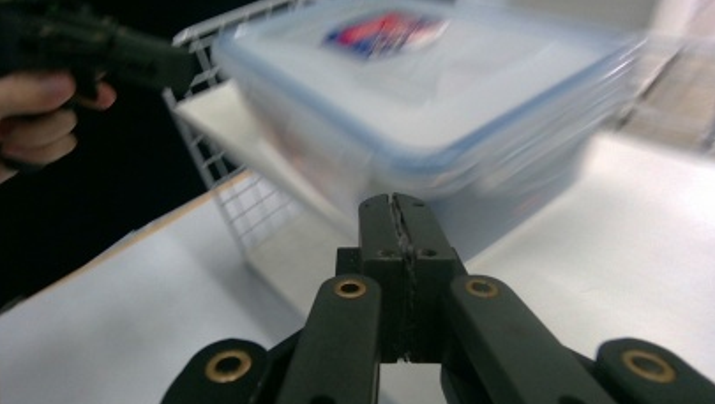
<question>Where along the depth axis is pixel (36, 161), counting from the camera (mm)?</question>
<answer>roughly 260mm</answer>
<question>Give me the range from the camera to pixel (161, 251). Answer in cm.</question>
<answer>roughly 49.3cm</answer>
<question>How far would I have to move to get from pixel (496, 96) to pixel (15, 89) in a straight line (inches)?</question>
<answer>roughly 10.1in</answer>
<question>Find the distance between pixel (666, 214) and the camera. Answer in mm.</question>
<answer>roughly 423mm</answer>
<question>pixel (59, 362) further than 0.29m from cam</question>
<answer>yes</answer>
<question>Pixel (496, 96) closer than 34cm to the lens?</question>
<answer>yes</answer>
